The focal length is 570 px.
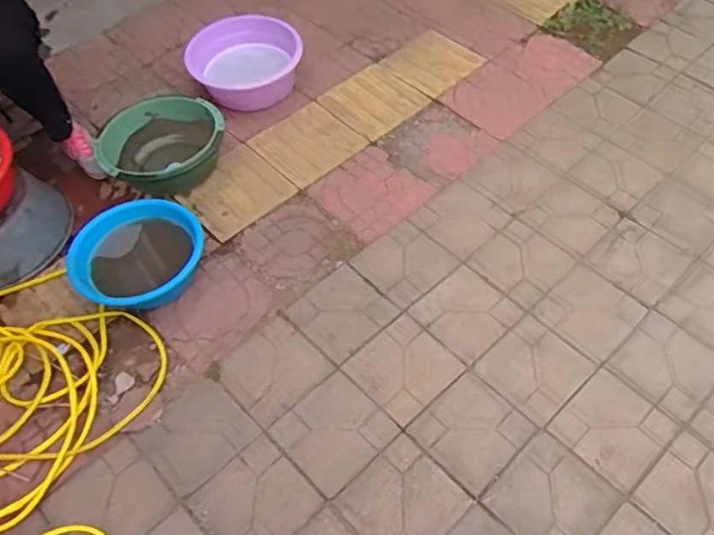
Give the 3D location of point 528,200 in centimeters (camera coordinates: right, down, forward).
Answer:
(52.4, -20.0, 170.0)

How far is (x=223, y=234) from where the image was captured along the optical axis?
5.621 ft

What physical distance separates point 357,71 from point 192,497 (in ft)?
4.783

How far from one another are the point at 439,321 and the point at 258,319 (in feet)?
1.558

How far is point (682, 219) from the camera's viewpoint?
1594 mm

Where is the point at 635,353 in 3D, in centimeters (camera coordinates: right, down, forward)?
(71.2, 21.8, 136.8)

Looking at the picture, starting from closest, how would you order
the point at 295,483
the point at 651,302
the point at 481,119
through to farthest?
the point at 295,483 → the point at 651,302 → the point at 481,119

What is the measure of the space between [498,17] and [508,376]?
57.83 inches

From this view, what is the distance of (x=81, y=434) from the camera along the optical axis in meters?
1.342

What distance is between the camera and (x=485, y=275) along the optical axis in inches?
61.19

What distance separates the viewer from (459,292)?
1.520m

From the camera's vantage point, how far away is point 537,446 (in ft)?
4.114

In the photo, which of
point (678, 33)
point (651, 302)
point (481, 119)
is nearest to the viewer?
point (651, 302)

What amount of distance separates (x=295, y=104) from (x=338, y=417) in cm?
110.6

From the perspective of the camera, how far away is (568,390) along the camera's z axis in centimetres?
132.8

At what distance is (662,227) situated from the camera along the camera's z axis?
1.589 m

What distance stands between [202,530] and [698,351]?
126.6 cm

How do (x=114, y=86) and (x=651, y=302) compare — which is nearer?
(x=651, y=302)

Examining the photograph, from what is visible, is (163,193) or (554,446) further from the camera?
(163,193)

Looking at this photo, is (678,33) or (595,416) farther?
(678,33)

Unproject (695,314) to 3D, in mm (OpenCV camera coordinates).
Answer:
(898, 124, 1416)

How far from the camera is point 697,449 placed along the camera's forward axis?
47.79 inches

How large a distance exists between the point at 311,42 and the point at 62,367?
51.75 inches
